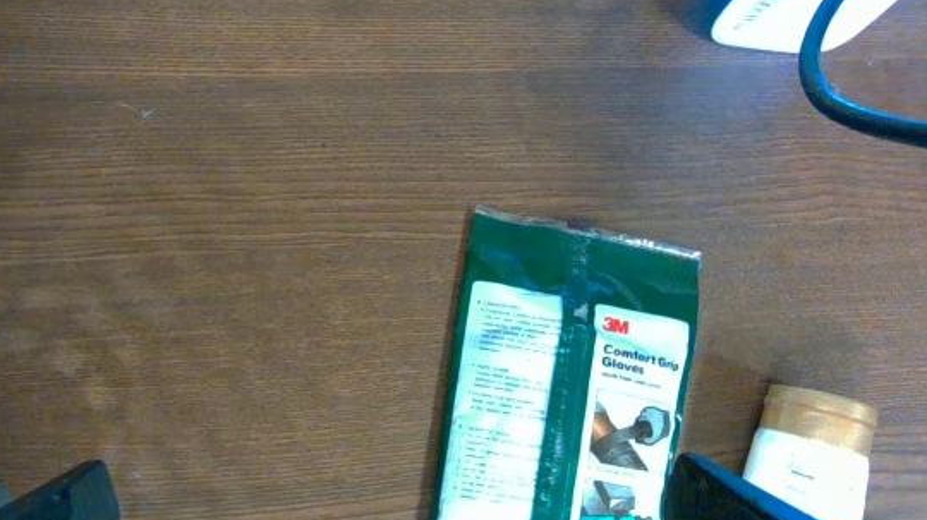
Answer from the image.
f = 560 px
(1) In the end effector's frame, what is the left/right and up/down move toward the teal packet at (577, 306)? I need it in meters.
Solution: Right 0.104 m, down 0.074 m
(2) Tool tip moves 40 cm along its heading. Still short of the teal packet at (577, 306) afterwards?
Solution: No
